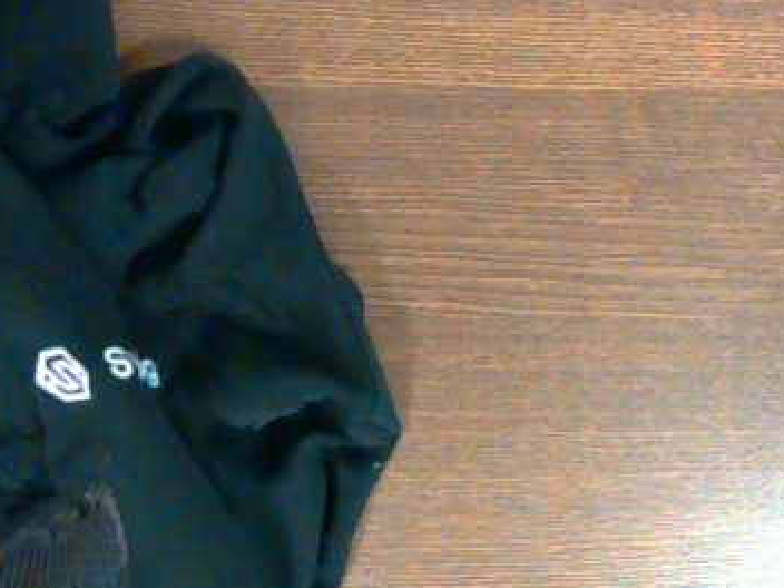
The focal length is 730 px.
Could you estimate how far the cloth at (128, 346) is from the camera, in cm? The camera is 26.6 cm from the cloth at (128, 346).
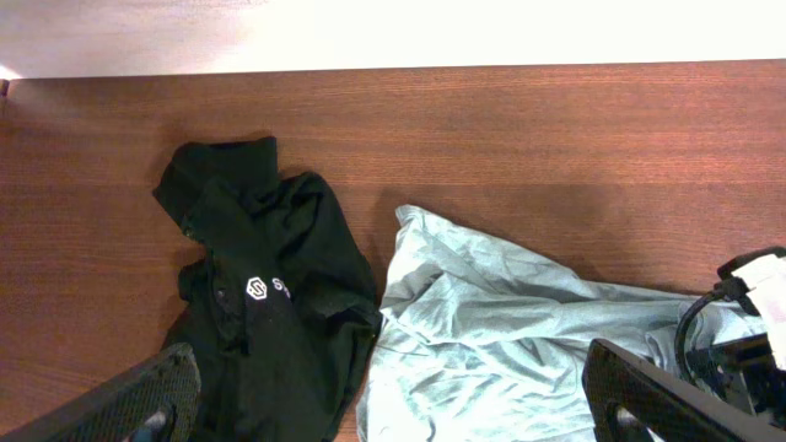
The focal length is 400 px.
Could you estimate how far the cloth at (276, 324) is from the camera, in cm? The camera is 37.4 cm from the cloth at (276, 324).
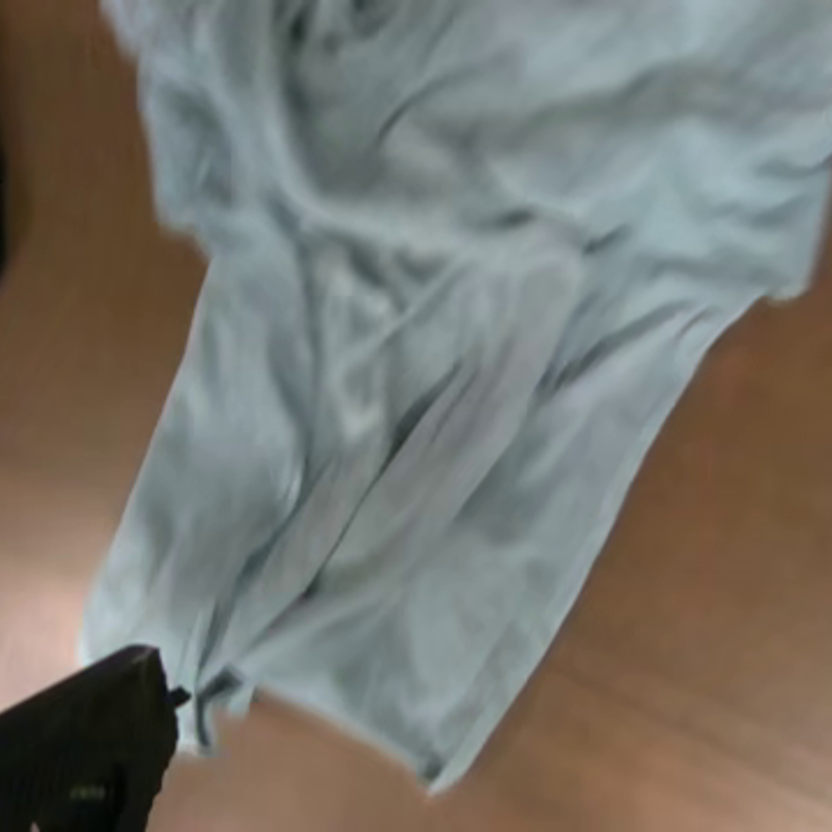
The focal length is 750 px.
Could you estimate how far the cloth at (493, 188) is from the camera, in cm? The camera is 37.4 cm from the cloth at (493, 188).
